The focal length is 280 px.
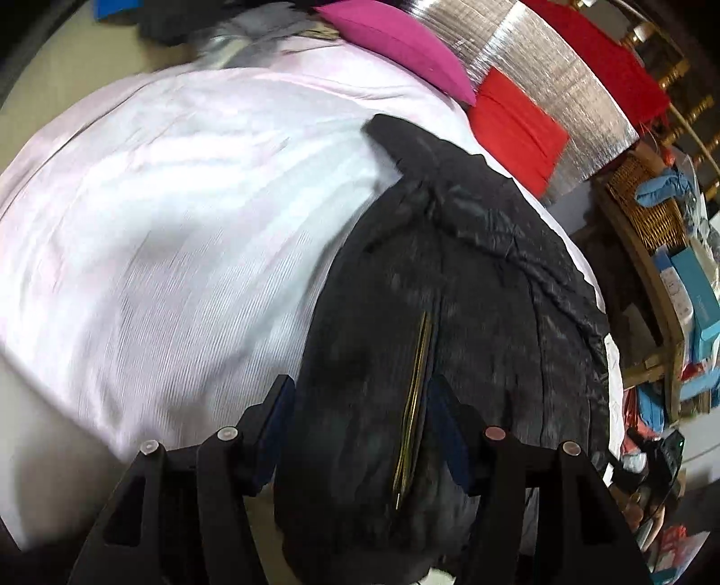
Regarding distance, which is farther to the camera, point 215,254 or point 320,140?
point 320,140

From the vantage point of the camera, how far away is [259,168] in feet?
0.818

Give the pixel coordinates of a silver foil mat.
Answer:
(558, 77)

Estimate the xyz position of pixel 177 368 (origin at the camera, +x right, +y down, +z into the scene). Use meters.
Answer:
(-0.125, 0.041, 0.158)

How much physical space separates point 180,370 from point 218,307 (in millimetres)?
58

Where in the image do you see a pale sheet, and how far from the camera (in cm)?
(181, 215), 20.1 cm

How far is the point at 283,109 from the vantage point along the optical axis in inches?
12.81

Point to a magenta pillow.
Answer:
(395,40)

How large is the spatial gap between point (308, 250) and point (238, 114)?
25.5cm

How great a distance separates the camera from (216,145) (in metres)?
0.246

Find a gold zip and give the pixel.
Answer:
[415, 396]

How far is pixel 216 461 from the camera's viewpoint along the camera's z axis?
6.1 centimetres

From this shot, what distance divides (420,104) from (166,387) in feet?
2.071

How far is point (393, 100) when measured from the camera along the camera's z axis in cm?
44.4

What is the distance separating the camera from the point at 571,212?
36.04 inches

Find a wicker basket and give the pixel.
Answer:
[659, 226]

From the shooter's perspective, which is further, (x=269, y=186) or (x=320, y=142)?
(x=320, y=142)

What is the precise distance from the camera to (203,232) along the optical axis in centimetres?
20.6

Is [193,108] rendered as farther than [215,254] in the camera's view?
Yes

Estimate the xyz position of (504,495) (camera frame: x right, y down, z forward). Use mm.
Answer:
(35, 45, 49)

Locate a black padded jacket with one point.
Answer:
[450,287]

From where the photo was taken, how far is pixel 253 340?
0.643 ft

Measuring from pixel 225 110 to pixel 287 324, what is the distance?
1.077 feet
